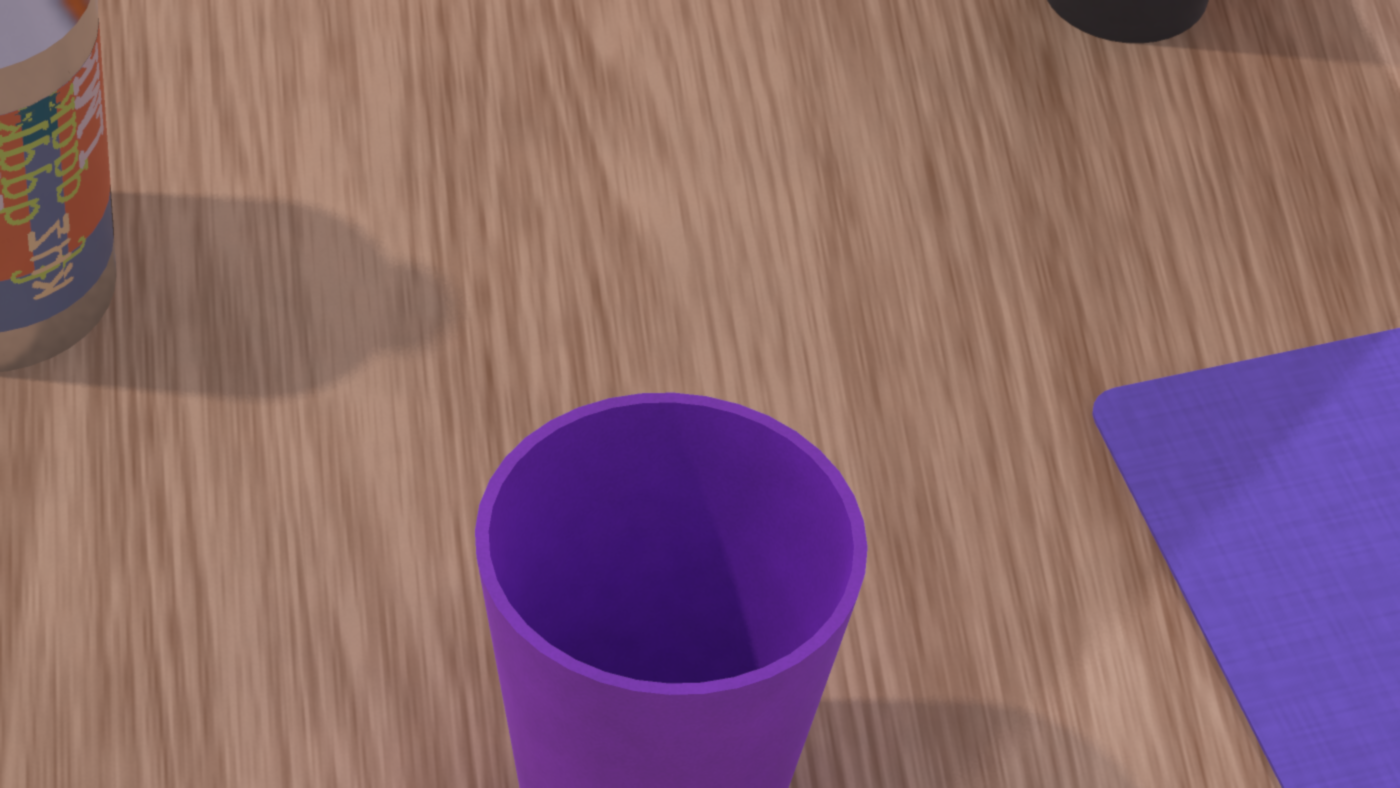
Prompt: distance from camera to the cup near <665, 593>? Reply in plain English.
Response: Looks like 0.958 metres.

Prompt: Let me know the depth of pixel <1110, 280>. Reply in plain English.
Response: Roughly 1.088 metres from the viewpoint.

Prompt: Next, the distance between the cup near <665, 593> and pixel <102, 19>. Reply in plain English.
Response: About 0.280 metres apart.

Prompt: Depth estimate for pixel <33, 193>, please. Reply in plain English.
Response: It's 1.002 metres away.

